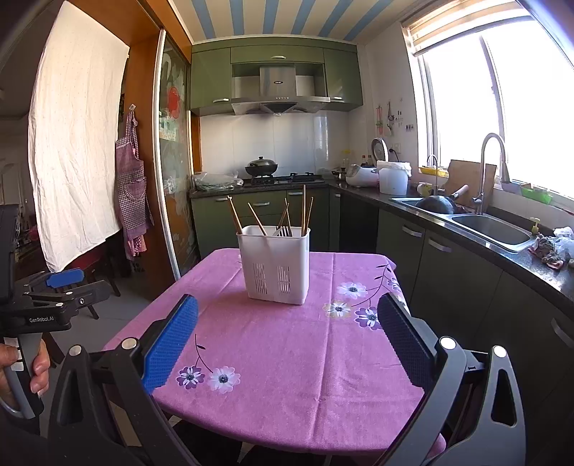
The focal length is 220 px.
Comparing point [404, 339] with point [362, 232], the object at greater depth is point [362, 232].
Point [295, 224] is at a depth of 207.4 cm.
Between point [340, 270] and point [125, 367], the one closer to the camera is point [125, 367].
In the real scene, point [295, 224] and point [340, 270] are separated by 149.0 cm, point to point.
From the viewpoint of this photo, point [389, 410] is 20.4 cm away.
